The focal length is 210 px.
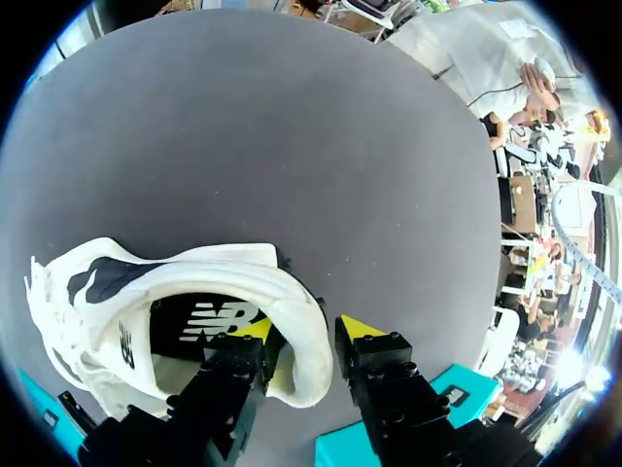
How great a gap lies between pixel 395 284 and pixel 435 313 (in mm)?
126

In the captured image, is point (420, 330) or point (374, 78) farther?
point (420, 330)

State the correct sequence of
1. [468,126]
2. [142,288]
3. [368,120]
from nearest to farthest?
1. [142,288]
2. [368,120]
3. [468,126]

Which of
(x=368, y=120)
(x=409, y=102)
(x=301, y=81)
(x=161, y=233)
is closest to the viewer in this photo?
(x=161, y=233)

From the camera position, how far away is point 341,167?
7.84 inches

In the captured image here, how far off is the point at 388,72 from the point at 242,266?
1.143 ft

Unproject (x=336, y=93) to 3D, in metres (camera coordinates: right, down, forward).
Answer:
(0.032, -0.169, 0.197)

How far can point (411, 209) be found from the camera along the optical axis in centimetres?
23.8

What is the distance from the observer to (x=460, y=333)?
318 mm

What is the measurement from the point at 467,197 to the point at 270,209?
36.8 cm

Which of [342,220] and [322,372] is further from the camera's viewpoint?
[342,220]

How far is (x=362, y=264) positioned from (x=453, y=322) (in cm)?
27.2

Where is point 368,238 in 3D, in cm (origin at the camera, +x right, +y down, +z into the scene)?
(6.4, 0.1, 21.3)

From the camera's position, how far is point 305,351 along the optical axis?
0.269ft

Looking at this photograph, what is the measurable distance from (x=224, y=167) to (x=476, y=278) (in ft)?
1.611

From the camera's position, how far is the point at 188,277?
0.249ft

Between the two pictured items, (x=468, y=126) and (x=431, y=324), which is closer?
(x=431, y=324)

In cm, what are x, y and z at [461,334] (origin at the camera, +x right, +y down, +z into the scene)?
(33.1, 20.9, 32.1)

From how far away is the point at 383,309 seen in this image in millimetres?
225

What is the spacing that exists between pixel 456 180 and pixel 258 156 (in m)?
0.330

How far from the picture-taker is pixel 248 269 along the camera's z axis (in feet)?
0.296

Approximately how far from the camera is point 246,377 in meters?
0.061

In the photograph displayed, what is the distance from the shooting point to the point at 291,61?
0.574ft
